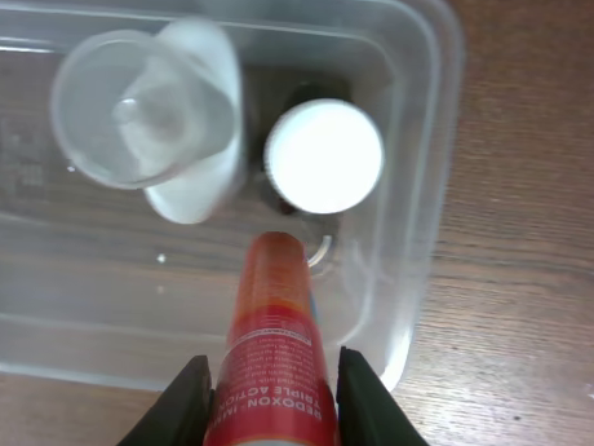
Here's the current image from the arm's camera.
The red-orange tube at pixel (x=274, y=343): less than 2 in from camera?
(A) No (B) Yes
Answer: (A) No
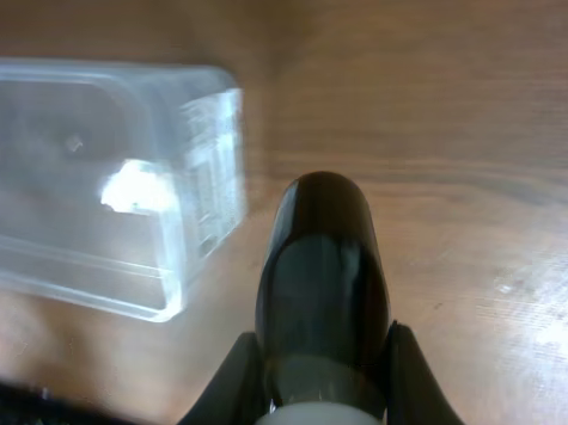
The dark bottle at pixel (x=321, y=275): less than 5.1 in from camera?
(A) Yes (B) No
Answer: (A) Yes
